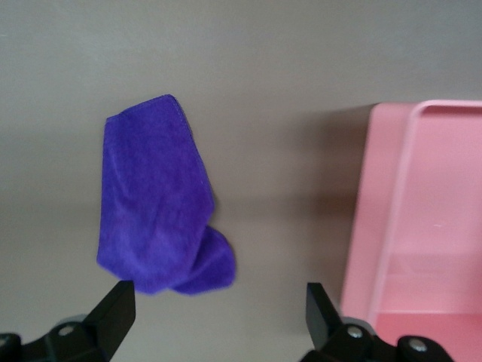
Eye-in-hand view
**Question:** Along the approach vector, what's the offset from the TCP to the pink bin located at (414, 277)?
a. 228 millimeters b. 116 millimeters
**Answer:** a

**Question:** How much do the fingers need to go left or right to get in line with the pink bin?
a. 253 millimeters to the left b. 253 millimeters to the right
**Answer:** b

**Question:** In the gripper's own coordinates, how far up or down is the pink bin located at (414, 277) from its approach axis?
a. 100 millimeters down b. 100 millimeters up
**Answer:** a

